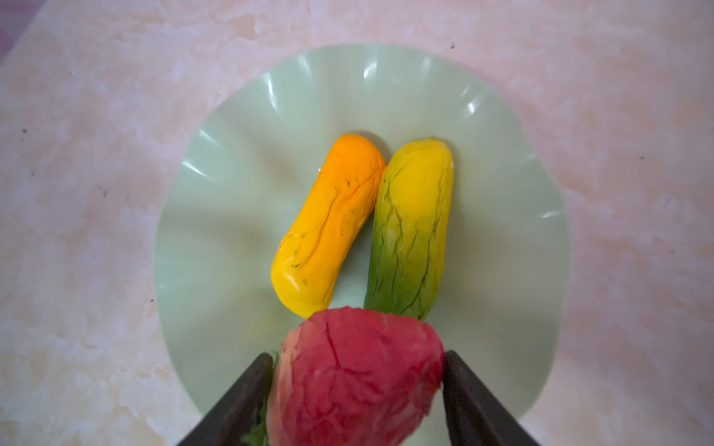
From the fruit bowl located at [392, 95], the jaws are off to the left as seen in the photo.
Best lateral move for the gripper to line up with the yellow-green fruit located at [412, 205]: right.
